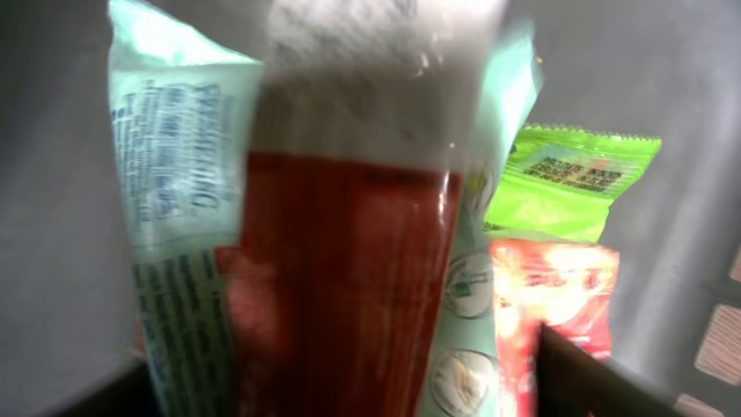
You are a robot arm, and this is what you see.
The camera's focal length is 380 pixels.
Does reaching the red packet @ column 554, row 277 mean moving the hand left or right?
right
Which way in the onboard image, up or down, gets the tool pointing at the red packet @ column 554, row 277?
up
